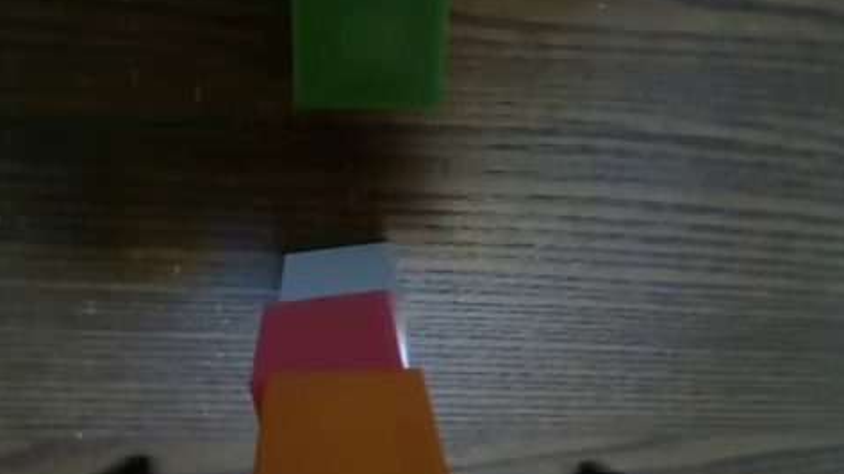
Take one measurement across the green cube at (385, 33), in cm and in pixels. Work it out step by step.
Real span ≈ 2.5 cm
Opposite edges: (295, 33), (445, 33)
Span in the image = 445 - 295 = 150 px
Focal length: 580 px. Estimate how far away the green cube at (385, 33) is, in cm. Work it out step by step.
Distance from the camera = focal length × real span / span in the image = 580 × 2.5 / 150 = 9.7 cm
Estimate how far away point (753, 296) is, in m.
0.16
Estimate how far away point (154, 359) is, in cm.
15.3
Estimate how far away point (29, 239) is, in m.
0.14
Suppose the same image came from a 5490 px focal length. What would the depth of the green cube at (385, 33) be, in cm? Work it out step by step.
Distance from the camera = focal length × real span / span in the image = 5490 × 2.5 / 150 = 91.5 cm
